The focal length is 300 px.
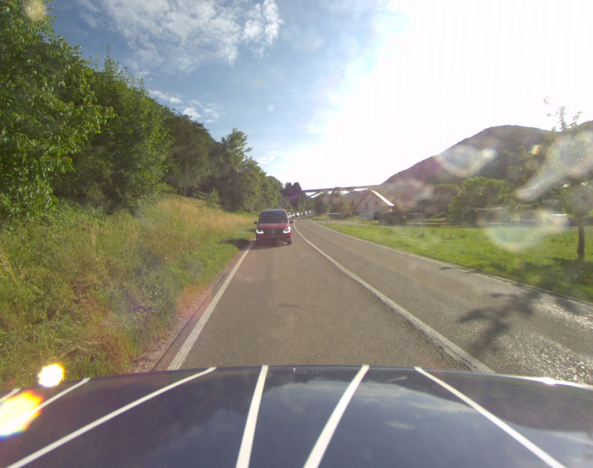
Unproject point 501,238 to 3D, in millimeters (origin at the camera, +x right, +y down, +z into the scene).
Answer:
(13753, 268, 21955)

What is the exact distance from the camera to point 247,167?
145ft

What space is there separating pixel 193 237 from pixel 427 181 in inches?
3182

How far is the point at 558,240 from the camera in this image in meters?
19.2

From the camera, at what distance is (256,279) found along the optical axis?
7.68m

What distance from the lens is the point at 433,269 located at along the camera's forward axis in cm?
874

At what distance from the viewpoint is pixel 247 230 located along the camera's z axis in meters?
24.7

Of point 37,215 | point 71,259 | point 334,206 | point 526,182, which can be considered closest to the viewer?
point 71,259

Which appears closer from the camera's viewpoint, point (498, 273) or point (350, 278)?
point (350, 278)

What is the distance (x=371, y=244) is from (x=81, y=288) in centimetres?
1292

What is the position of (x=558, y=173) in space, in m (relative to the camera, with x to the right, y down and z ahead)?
(10.51, -2.50, 13.22)

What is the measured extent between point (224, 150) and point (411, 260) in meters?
40.3

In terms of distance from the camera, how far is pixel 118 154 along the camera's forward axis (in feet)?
46.6

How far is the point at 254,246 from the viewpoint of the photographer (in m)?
15.1

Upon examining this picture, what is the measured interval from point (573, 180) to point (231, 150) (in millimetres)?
37282

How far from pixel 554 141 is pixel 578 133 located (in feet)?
3.27

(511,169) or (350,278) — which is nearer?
(350,278)

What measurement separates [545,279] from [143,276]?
10316mm

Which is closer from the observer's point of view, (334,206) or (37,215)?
(37,215)

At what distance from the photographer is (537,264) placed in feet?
35.6

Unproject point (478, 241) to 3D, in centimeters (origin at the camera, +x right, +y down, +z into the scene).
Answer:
(1081, 42, 1935)

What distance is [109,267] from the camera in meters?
6.57

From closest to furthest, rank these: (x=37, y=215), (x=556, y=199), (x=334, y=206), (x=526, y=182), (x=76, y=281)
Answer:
(x=76, y=281), (x=37, y=215), (x=556, y=199), (x=526, y=182), (x=334, y=206)
